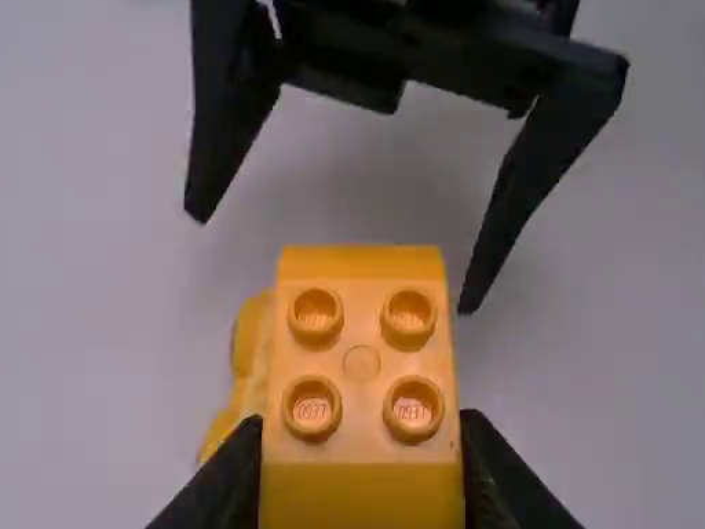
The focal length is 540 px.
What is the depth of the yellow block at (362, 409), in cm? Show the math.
Real size ≈ 3.1 cm
Endpoints: (266, 409), (457, 409)
Size in the image = 457 - 266 = 191 px
Distance = focal length × real size / size in the image = 540 × 3.1 / 191 = 8.8 cm
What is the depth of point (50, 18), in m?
0.406
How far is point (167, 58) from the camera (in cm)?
36.8
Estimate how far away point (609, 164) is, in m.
0.297
